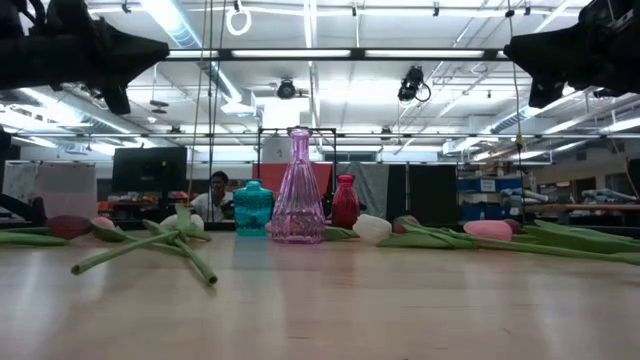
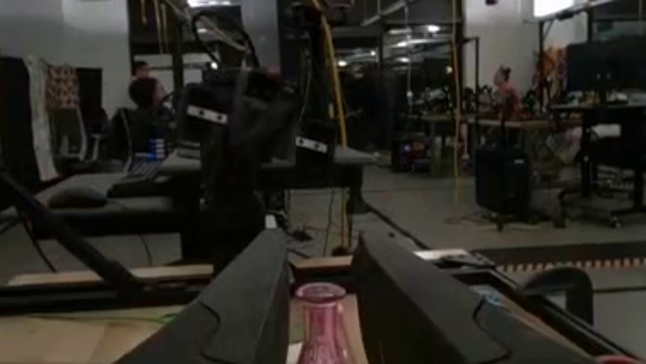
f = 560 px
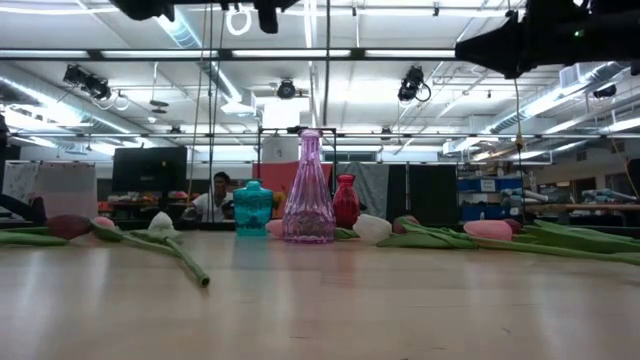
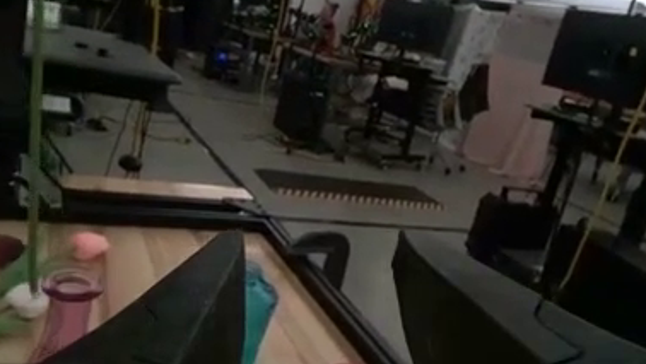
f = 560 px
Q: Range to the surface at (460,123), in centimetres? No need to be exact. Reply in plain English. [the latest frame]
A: Approximately 495 cm.
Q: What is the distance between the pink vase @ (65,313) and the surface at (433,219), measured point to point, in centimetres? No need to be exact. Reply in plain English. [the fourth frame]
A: I get 351 cm.
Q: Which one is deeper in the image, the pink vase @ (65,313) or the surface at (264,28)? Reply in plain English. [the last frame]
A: That would be the surface at (264,28).
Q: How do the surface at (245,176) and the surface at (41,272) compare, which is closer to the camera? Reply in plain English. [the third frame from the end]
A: That's the surface at (245,176).
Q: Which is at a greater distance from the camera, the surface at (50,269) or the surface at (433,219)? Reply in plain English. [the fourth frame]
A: I'd go with the surface at (433,219).
